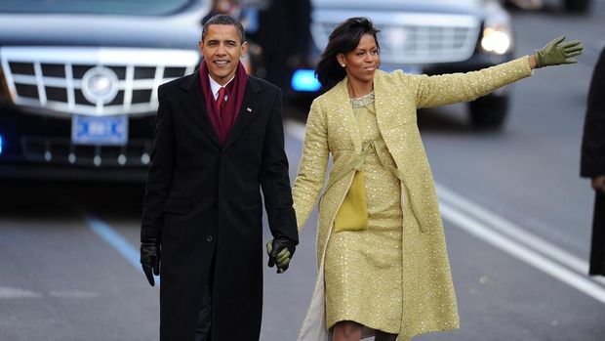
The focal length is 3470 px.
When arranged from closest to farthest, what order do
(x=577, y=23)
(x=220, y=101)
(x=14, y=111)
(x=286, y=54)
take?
(x=220, y=101), (x=14, y=111), (x=286, y=54), (x=577, y=23)

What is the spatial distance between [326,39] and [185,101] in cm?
1954

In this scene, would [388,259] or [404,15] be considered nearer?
[388,259]

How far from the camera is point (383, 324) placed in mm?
13859

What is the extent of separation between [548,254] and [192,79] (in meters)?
9.54

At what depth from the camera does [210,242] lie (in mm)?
13289

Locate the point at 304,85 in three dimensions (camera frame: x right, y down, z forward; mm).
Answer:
(23, -805, 32875)

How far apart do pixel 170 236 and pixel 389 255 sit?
104cm

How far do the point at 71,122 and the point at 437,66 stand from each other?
11444mm

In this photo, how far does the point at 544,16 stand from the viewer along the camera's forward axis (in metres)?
60.9

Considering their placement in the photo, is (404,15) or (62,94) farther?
(404,15)

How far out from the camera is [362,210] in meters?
13.8

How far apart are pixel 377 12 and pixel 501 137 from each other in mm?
1768

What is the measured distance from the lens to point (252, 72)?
81.5ft

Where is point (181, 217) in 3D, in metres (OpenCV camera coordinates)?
(-0.46, 0.18, 13.23)

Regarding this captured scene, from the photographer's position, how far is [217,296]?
43.6 ft

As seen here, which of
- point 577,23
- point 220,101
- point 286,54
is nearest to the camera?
point 220,101

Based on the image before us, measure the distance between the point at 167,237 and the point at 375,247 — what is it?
98cm

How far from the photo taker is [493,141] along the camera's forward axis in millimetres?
33125

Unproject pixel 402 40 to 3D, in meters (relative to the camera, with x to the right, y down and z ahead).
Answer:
(0.96, -1.24, 33.22)

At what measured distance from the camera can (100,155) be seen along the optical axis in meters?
22.5

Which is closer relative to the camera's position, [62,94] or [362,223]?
[362,223]

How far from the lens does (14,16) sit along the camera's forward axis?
77.4 feet
